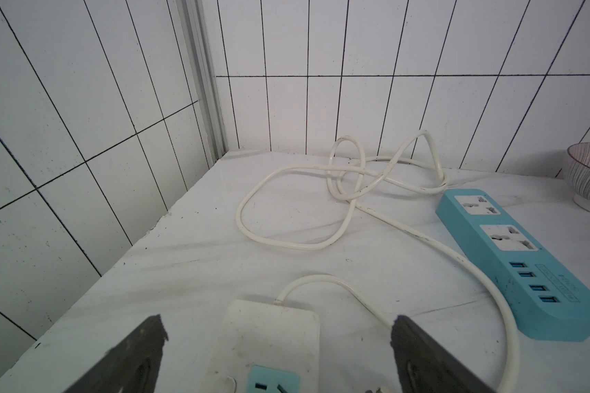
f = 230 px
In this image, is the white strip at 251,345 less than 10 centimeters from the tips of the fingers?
Yes
